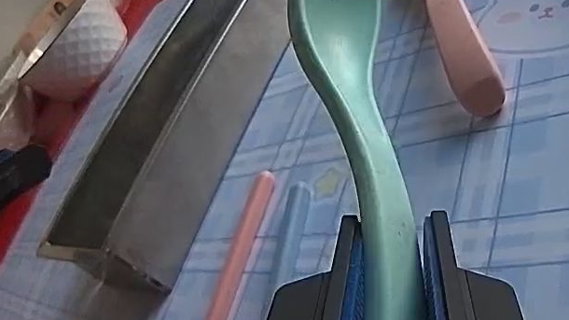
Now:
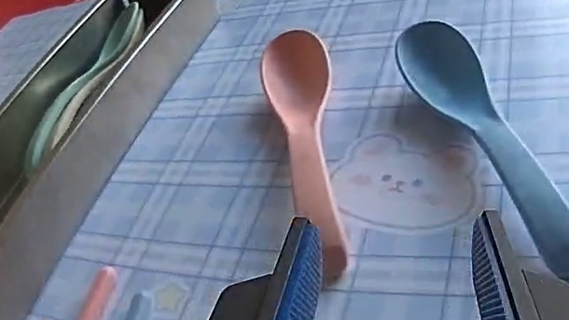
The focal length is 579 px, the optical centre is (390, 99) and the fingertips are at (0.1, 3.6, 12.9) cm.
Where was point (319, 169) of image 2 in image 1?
[463, 20]
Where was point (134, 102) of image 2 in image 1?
[275, 20]
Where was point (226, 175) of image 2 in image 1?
[375, 55]
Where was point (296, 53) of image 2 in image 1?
out of view
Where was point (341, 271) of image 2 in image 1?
[500, 105]
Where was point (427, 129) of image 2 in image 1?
out of view
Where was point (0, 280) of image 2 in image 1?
[159, 212]
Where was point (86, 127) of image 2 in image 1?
[225, 49]
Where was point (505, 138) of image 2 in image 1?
out of view
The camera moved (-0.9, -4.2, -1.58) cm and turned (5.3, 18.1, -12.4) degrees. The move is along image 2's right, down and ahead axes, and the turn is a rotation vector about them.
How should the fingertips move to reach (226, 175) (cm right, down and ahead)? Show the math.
In image 1: (375, 55)
Lens distortion: small
Without the rotation = (375, 55) rotated by (-5.3, -18.1, 12.4) degrees = (190, 85)
Parallax in y = 85 - 175 = -90 px
Pixels from centre = 85 - 99 = -14 px
Depth = (focal length * move down - pixels from centre * move ahead) / parallax = (579 * (-4.2) - (-14) * (-1.58)) / (-90) = (-2431.8 - 22.12) / (-90) = -2453.92 / (-90) = 27.3 cm
Right of the camera ≈ -8.0 cm
Down from the camera ≈ 3.7 cm
From the fingertips = (right, down, depth) - fingertips = (-8.0, 3.7, 27.3) - (0.1, 3.6, 12.9) = (-8.1, 0.1, 14.4) cm
Between the fingers? no
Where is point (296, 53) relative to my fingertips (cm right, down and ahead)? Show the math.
In image 1: out of view, so can't triangulate
Estimated depth ≈ 29.8 cm
Right of the camera = (x - centre x) * depth / focal length = (296 - 390) * 29.8 / 579 = -4.8 cm
Down from the camera = (y - centre y) * depth / focal length = (53 - 99) * 29.8 / 579 = -2.4 cm
From the fingertips = (right, down, depth) - fingertips = (-4.8, -2.4, 29.8) - (0.1, 3.6, 12.9) = (-4.9, -6.0, 16.9) cm
Between the fingers? no
